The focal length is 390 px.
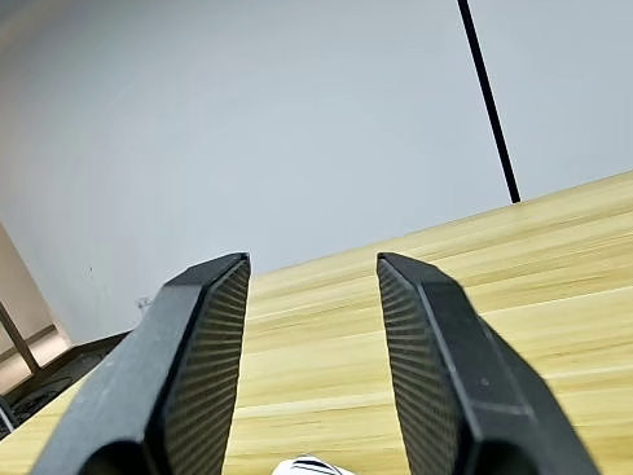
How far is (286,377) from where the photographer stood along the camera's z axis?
20.54 inches

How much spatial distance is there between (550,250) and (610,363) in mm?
261

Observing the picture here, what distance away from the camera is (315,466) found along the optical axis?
33.6 centimetres

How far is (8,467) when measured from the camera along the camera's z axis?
591 millimetres

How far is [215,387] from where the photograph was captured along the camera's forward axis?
79mm

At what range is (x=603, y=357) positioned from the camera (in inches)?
13.51

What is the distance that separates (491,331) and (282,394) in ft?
1.52

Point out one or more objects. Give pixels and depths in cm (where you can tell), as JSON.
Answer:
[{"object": "plain pale wall", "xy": [295, 73]}, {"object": "thin black pole", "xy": [483, 73], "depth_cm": 90.3}, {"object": "light wooden table", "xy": [632, 294], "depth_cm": 40.4}]

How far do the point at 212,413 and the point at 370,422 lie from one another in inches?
13.68

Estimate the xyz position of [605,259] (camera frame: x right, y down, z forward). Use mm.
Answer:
(360, 27, 488)

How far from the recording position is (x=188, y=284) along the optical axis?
8.0cm

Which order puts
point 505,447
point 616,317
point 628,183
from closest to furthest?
1. point 505,447
2. point 616,317
3. point 628,183

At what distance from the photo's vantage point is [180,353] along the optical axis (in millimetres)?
68

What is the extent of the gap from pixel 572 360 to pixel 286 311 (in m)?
0.48

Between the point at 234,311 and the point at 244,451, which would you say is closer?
the point at 234,311

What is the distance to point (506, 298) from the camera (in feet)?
1.61

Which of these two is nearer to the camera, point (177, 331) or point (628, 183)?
point (177, 331)

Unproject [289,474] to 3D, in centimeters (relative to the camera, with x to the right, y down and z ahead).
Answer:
(-2.3, 20.3, 33.7)
